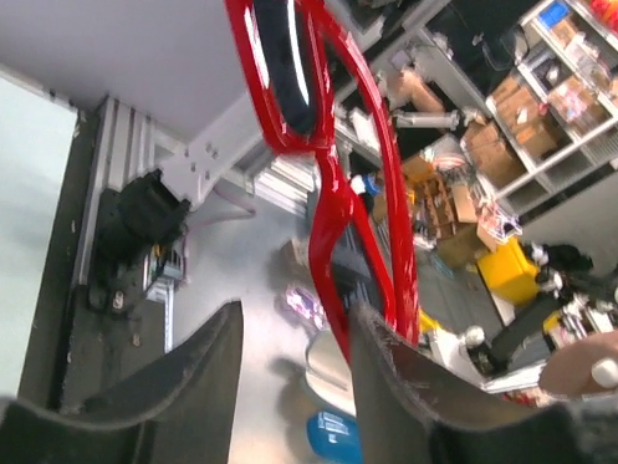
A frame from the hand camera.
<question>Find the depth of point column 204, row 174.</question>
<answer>Approximately 55.0 cm.</answer>
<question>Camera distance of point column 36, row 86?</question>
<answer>Approximately 74.0 cm.</answer>
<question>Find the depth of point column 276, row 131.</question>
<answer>Approximately 12.6 cm.</answer>
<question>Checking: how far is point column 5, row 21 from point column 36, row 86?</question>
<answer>Approximately 9.6 cm.</answer>
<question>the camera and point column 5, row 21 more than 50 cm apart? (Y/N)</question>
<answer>Y.</answer>
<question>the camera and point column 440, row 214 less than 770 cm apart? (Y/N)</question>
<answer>Y.</answer>
